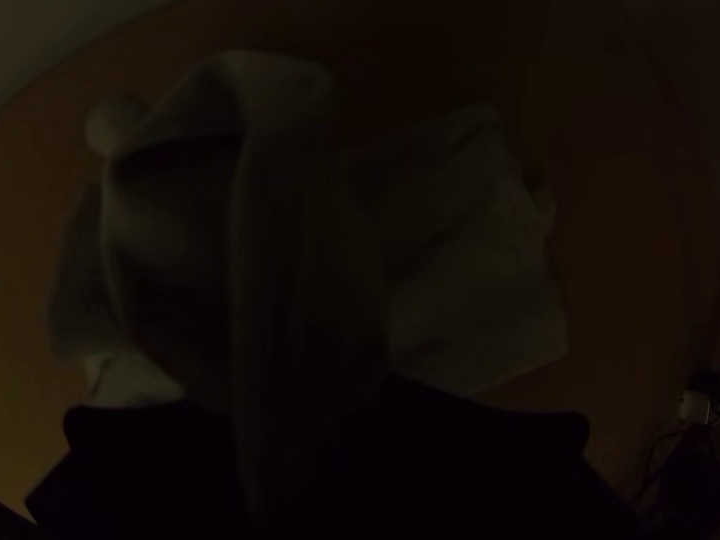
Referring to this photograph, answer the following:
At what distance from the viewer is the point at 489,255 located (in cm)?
24.5

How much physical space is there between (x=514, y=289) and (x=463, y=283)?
0.05 meters

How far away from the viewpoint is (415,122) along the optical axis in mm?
258

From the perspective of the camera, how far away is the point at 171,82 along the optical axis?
0.730ft

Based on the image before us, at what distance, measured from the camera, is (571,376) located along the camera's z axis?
0.27 meters

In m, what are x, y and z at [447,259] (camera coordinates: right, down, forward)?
(0.061, -0.007, 0.235)

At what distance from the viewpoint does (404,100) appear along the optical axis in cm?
25.8

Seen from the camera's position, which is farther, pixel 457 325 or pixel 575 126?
pixel 575 126

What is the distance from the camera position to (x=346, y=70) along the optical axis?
25.0 centimetres

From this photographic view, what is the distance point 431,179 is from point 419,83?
0.329 ft

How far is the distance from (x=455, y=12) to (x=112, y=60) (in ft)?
1.13

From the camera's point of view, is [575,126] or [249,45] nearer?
[249,45]

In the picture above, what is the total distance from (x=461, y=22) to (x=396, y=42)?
9.1cm

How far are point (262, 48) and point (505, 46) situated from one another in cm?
24.8

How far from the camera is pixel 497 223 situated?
244mm

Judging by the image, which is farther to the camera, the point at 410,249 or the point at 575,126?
the point at 575,126

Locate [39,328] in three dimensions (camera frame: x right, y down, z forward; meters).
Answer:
(-0.261, 0.048, 0.189)

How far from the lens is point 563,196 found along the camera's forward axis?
28.3cm

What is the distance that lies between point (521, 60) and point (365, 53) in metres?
0.18

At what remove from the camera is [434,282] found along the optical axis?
0.766 ft

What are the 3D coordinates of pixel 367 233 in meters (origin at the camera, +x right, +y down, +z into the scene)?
(0.004, -0.018, 0.174)
